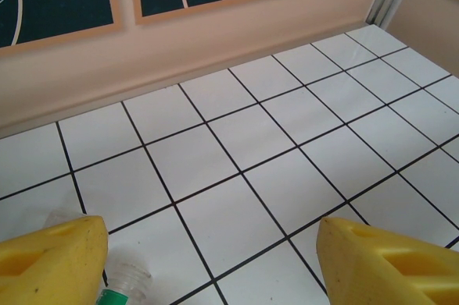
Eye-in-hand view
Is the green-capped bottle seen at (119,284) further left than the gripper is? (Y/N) Y
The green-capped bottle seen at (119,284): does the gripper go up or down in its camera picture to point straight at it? As shown by the wrist cam, the gripper reaches the green-capped bottle seen at (119,284) in aim by moving down.
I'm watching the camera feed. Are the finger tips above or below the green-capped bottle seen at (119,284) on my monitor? In the image, the finger tips are above the green-capped bottle seen at (119,284).
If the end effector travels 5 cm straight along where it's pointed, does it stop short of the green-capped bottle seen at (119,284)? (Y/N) Y
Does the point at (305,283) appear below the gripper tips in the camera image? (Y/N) Y.
